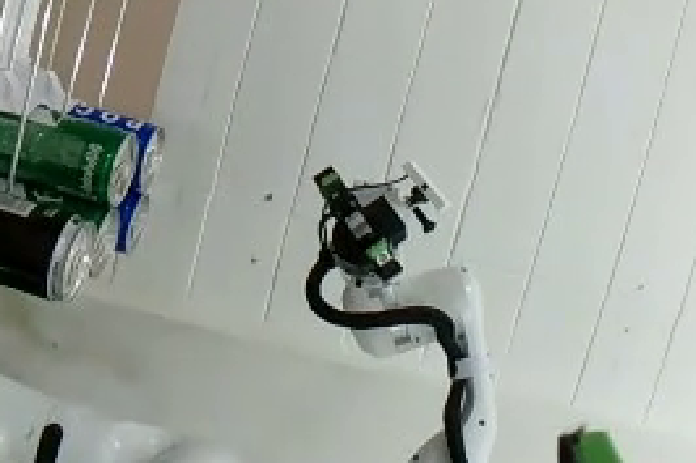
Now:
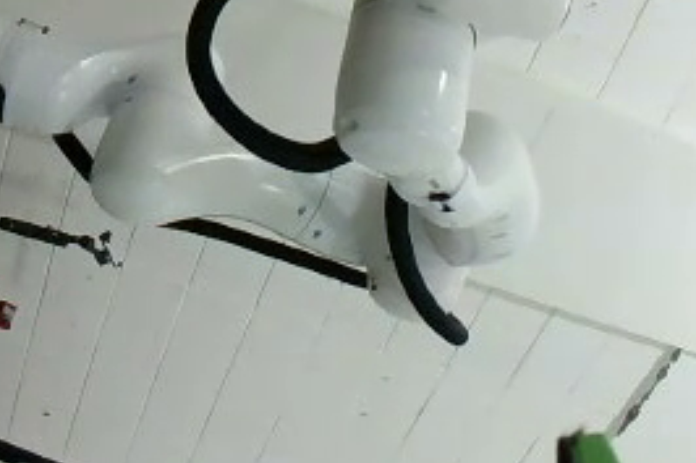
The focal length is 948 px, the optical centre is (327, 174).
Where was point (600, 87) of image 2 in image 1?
[643, 409]
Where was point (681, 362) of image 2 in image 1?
out of view
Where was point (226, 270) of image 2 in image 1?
out of view
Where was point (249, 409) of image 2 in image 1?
out of view
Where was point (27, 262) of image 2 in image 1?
out of view
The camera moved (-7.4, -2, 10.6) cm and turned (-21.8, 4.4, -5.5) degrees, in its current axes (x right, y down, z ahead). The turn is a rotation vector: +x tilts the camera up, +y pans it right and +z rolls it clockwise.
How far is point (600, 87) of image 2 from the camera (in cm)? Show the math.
In image 1: (643, 409)
Lens distortion: too large to triangulate
Depth by eye ≈ 224.9 cm
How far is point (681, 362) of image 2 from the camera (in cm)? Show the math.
In image 1: out of view, so can't triangulate
Depth by eye ≈ 266.4 cm
